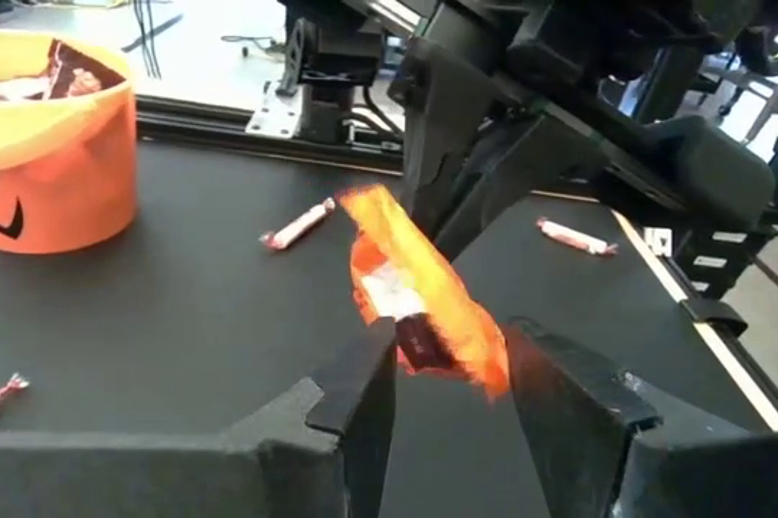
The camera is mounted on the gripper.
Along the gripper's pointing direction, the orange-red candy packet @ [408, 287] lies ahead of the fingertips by 0.9 cm.
